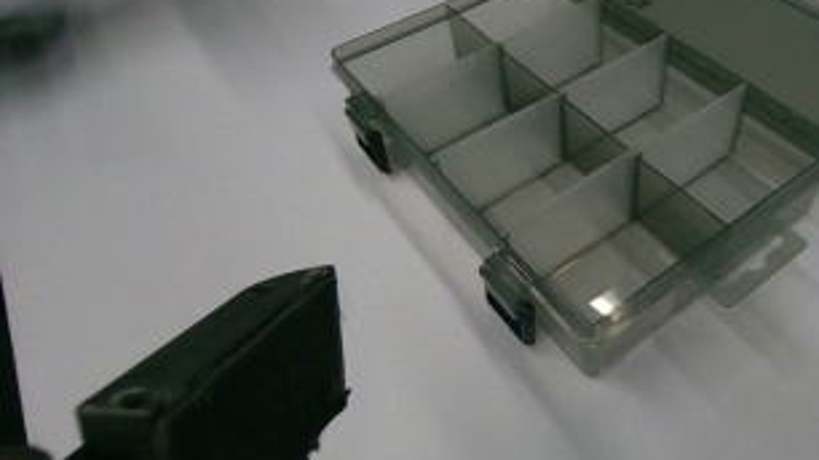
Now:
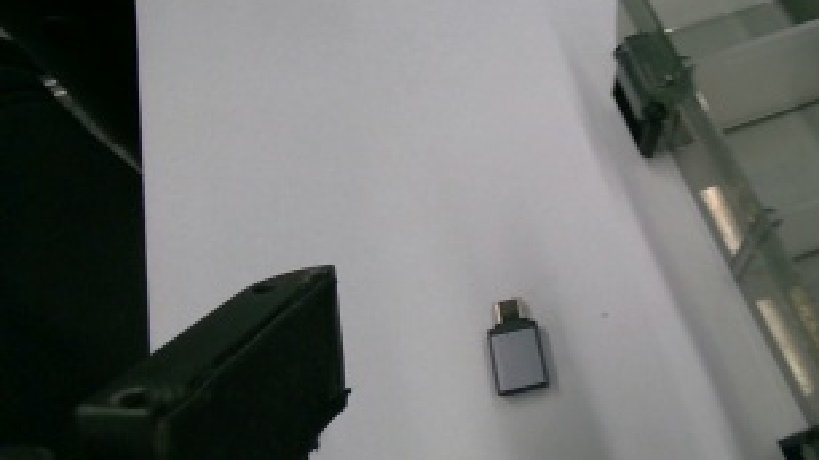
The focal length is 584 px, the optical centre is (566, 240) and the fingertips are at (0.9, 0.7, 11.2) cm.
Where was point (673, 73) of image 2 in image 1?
[375, 109]
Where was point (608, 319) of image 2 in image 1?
[375, 273]
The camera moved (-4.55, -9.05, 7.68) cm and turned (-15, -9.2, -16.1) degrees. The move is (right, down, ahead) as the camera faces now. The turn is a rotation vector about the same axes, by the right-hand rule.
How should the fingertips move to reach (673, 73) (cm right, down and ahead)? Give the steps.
Same point in image 1: (375, 109)
Lens distortion: small
Corrected for the turn = (375, 109) rotated by (15, 9.2, 16.1) degrees = (527, -96)
Shift in y = -96 - 73 = -169 px
Pixels from centre = -96 - 240 = -336 px
Depth = (focal length * move down - pixels from centre * move ahead) / shift = (584 * (-9.05) - (-336) * 7.68) / (-169) = (-5285.2 - (-2580.48)) / (-169) = -2704.72 / (-169) = 16.0 cm
Right of the camera = (x - centre x) * depth / focal length = (673 - 566) * 16.0 / 584 = 2.9 cm
Down from the camera = (y - centre y) * depth / focal length = (73 - 240) * 16.0 / 584 = -4.6 cm
Offset = (right, down, depth) - fingertips = (2.9, -4.6, 16.0) - (0.9, 0.7, 11.2) = (2.0, -5.3, 4.8) cm
Between the fingers? no
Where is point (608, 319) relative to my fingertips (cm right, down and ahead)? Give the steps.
Same point in image 1: (375, 273)
Lens distortion: small
Corrected for the turn = (375, 273) rotated by (15, 9.2, 16.1) degrees = (489, 80)
Shift in y = 80 - 319 = -239 px
Pixels from centre = 80 - 240 = -160 px
Depth = (focal length * move down - pixels from centre * move ahead) / shift = (584 * (-9.05) - (-160) * 7.68) / (-239) = (-5285.2 - (-1228.8)) / (-239) = -4056.4 / (-239) = 17.0 cm
Right of the camera = (x - centre x) * depth / focal length = (608 - 566) * 17.0 / 584 = 1.2 cm
Down from the camera = (y - centre y) * depth / focal length = (319 - 240) * 17.0 / 584 = 2.3 cm
Offset = (right, down, depth) - fingertips = (1.2, 2.3, 17.0) - (0.9, 0.7, 11.2) = (0.3, 1.6, 5.8) cm
Between the fingers? no
